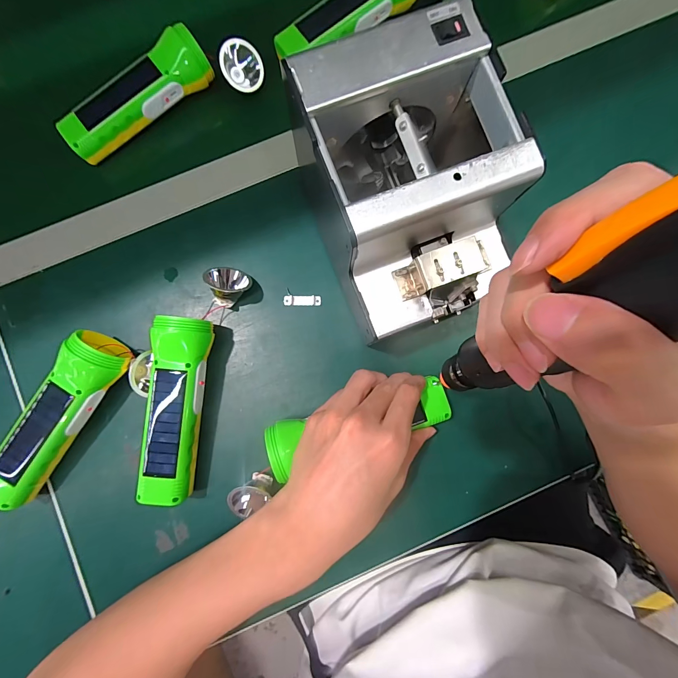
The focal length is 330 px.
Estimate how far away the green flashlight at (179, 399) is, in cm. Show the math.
Edges: (183, 317), (167, 507)
Physical span ≈ 17.6 cm
Span in the image = √((183 - 167)² + (507 - 317)²) = 191 px
Distance from the camera = focal length × physical span / span in the image = 330 × 17.6 / 191 = 30.4 cm
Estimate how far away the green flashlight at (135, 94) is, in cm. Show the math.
Edges: (69, 147), (200, 46)
Physical span ≈ 16.9 cm
Span in the image = √((200 - 69)² + (147 - 46)²) = 165 px
Distance from the camera = focal length × physical span / span in the image = 330 × 16.9 / 165 = 33.8 cm
